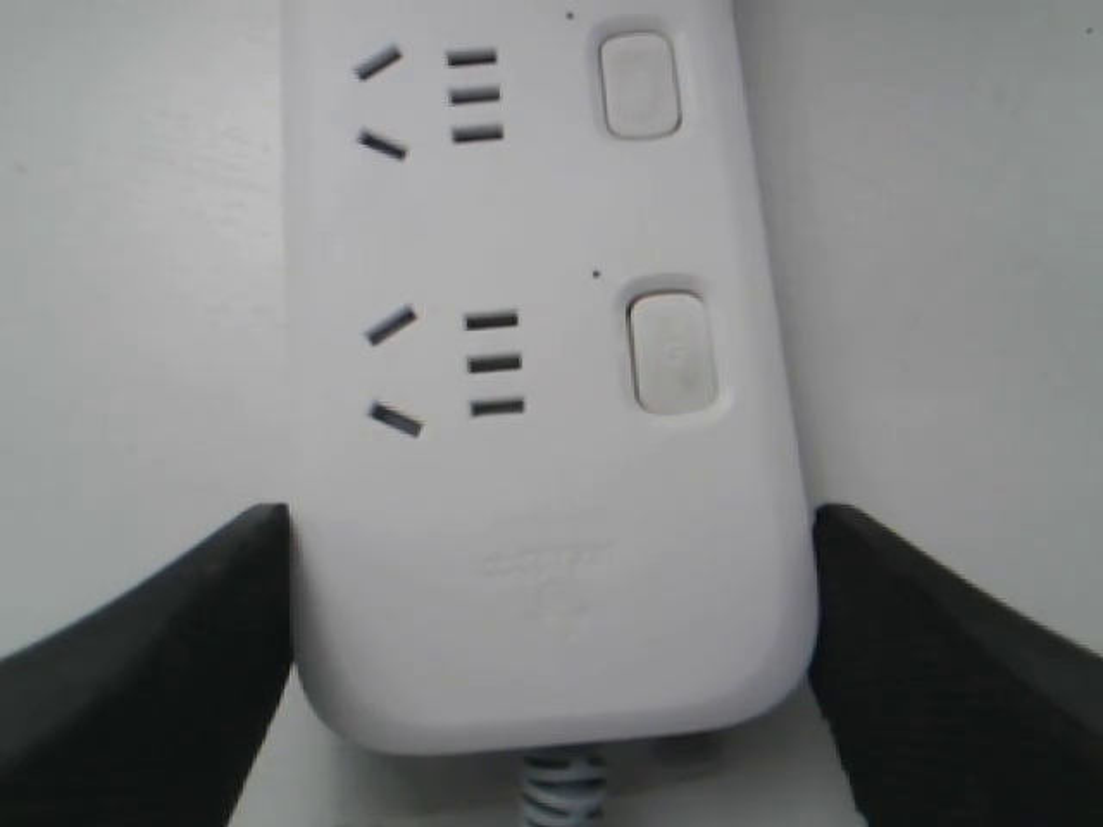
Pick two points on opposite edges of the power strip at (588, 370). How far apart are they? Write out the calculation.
Physical size ≈ 6.7 cm
Edge pixels: (291, 378), (782, 366)
Size in pixels = sqrt((782 - 291)^2 + (378 - 366)^2) = 491 px
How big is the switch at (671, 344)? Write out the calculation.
Physical size ≈ 1.6 cm
Edge pixels: (666, 294), (679, 412)
Size in pixels = sqrt((679 - 666)^2 + (412 - 294)^2) = 119 px
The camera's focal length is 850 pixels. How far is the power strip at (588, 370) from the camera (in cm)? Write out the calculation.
Distance = focal length * physical size / size in pixels = 850 * 6.7 / 491 = 11.6 cm
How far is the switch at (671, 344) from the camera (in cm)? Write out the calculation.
Distance = focal length * physical size / size in pixels = 850 * 1.6 / 119 = 11.4 cm
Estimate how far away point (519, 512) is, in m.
0.110
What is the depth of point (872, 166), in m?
0.153
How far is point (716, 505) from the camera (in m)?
0.111
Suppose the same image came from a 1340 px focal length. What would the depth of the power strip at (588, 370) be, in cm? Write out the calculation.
Distance = focal length * physical size / size in pixels = 1340 * 6.7 / 491 = 18.3 cm
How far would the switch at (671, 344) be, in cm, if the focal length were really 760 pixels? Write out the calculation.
Distance = focal length * physical size / size in pixels = 760 * 1.6 / 119 = 10.2 cm
